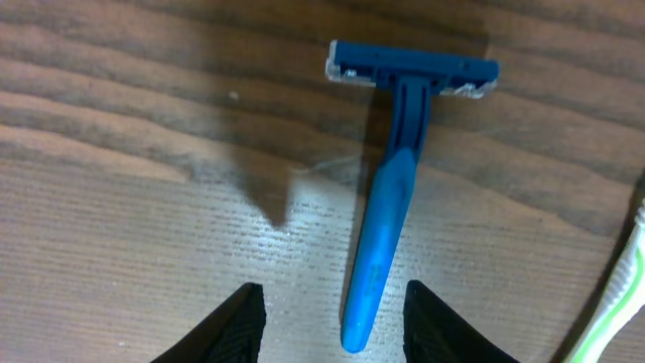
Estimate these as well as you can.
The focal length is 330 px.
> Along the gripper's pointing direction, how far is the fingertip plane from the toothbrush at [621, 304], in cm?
1.3 cm
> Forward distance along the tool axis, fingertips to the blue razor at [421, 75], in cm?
1.2 cm
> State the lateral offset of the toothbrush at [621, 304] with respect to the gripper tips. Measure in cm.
right: 10.5 cm
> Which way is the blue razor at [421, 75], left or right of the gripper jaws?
right
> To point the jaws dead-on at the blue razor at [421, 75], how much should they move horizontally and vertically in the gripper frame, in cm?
right: 2.5 cm and up: 6.1 cm
